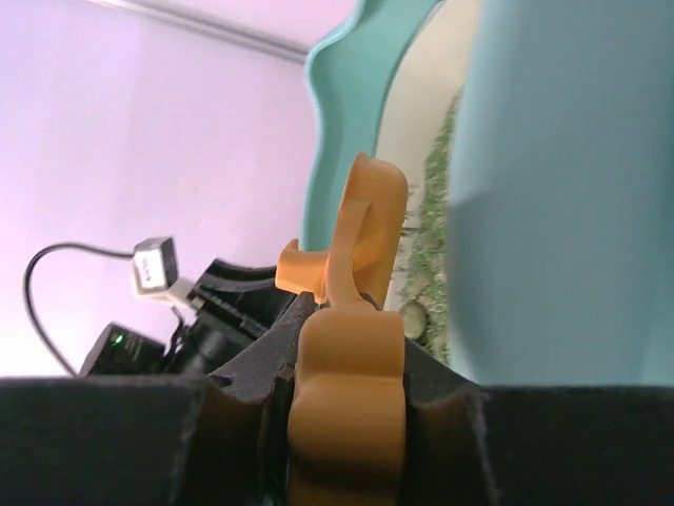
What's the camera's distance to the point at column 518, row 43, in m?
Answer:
Roughly 0.124 metres from the viewpoint.
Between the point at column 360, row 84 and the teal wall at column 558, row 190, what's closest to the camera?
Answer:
The closer one is the teal wall at column 558, row 190.
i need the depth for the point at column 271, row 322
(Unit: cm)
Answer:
About 37.3 centimetres from the camera.
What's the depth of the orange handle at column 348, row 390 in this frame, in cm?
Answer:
That's 7.4 centimetres.
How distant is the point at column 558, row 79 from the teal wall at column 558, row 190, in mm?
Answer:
They're about 33 millimetres apart.
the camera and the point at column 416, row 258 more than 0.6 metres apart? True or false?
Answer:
false
